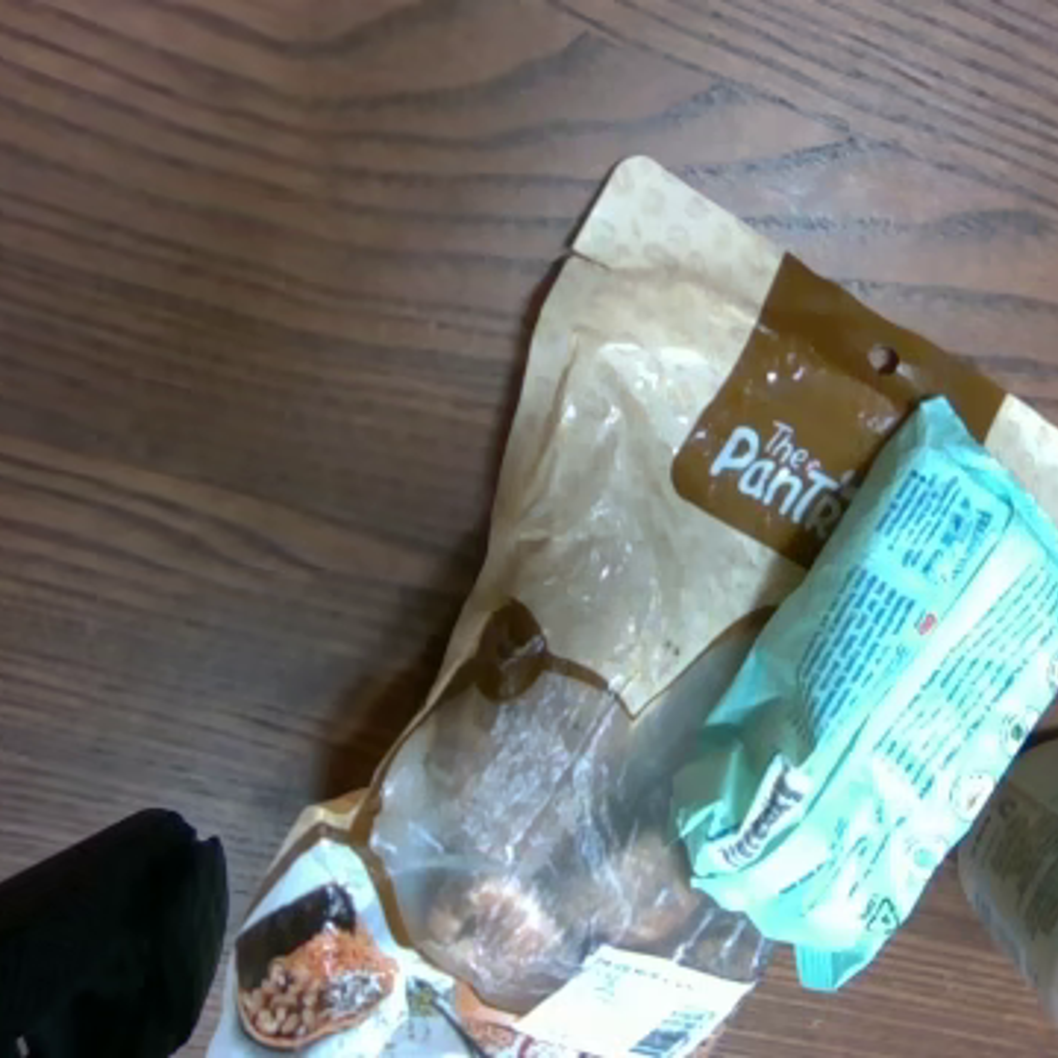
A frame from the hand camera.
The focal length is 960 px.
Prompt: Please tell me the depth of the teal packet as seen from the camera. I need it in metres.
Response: 0.214

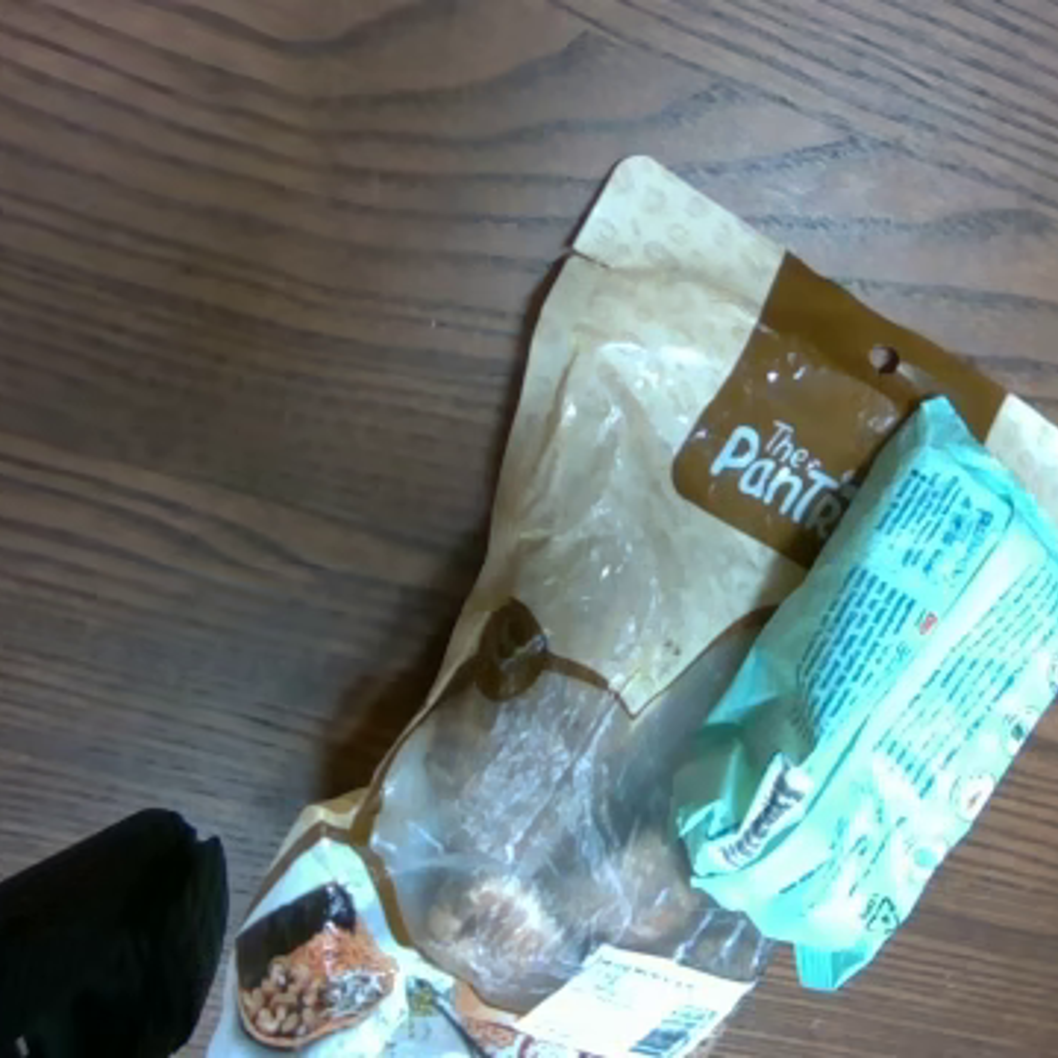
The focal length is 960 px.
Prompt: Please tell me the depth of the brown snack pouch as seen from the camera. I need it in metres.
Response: 0.214

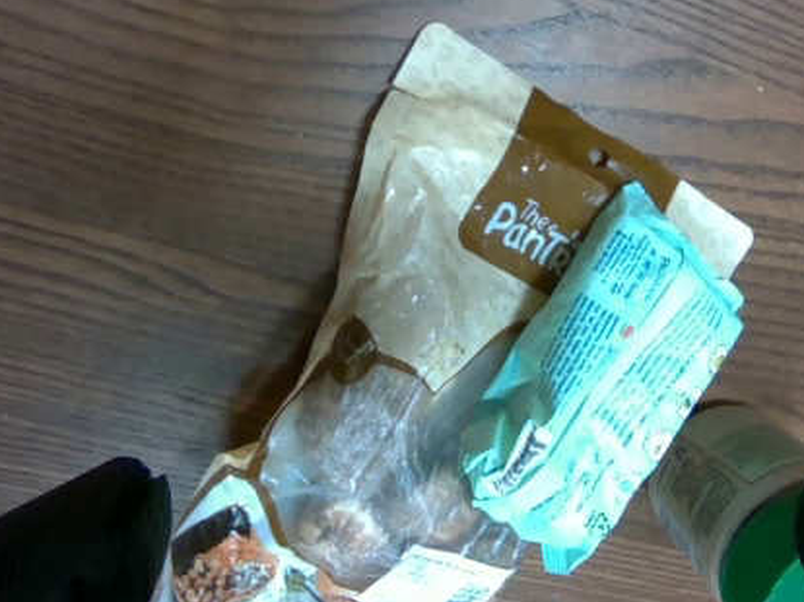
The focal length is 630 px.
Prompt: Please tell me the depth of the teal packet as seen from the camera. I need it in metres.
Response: 0.215

